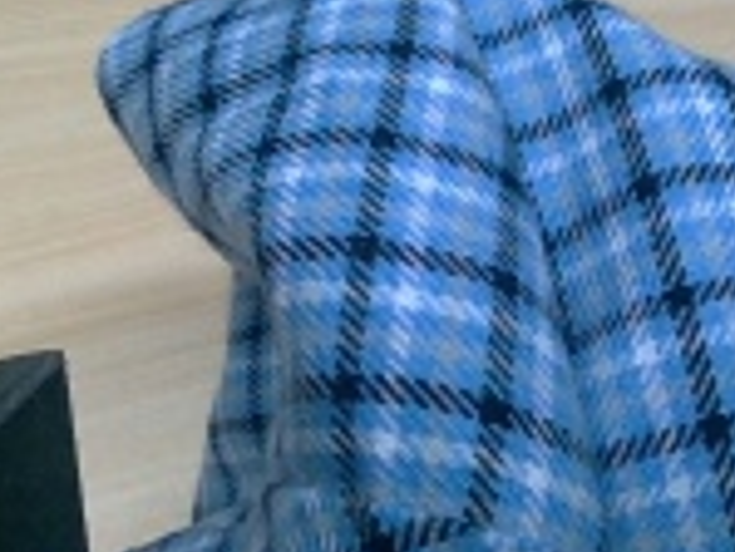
- Farther one, the spot at pixel column 27, row 510 or the spot at pixel column 199, row 436?
= spot at pixel column 199, row 436
- what is distance of the spot at pixel column 308, row 174 to the camera
(Unit: centimetres) Number only.
= 8.8
- From where this photo was taken, how far away is the spot at pixel column 416, row 140 (centimetres)? Number only.
= 8.8
- If I'm looking through this camera, how far away is the spot at pixel column 352, row 219 (centimetres)? Number only.
= 8.4
- depth from camera for the spot at pixel column 550, row 174
(Unit: centimetres) Number only.
= 9.4
